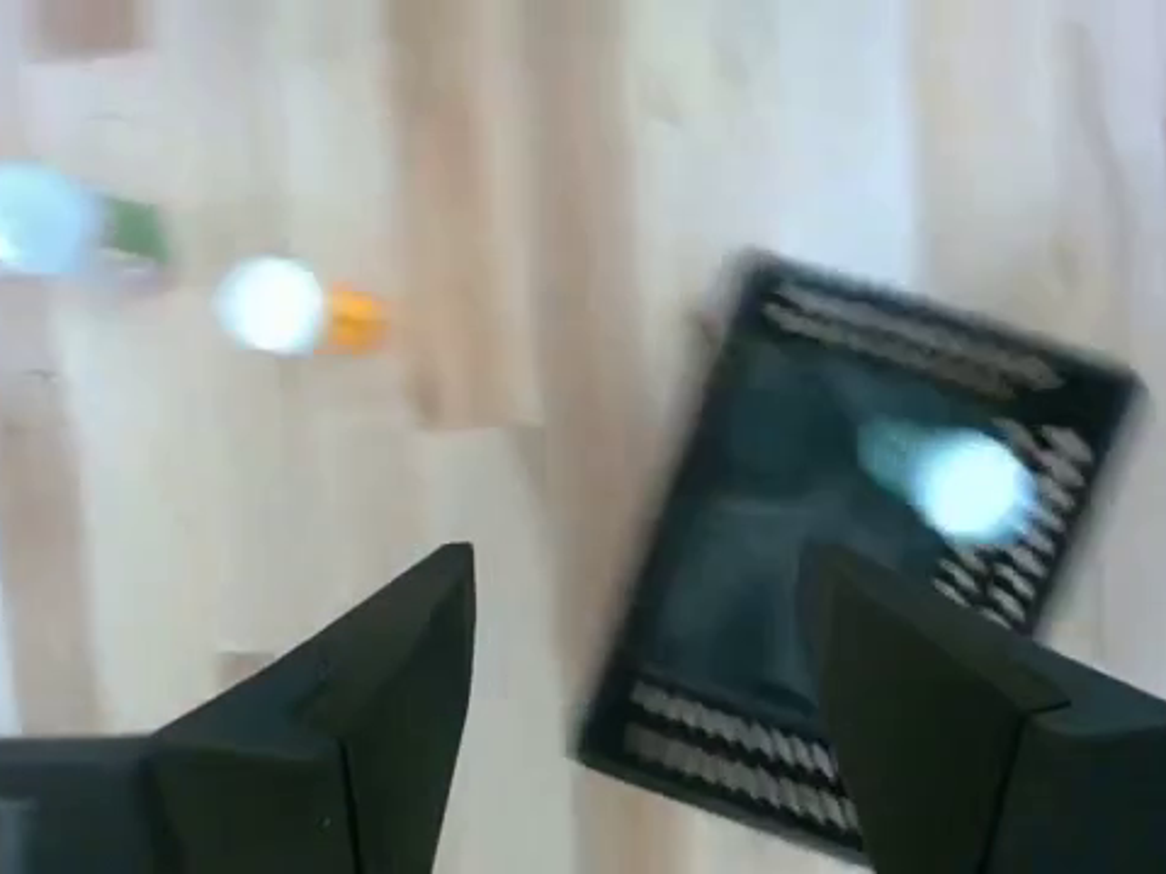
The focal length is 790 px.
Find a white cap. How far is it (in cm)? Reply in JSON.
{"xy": [273, 307], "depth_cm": 21.8}
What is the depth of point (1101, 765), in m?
0.05
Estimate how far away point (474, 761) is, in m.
0.29
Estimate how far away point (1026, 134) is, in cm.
24.3
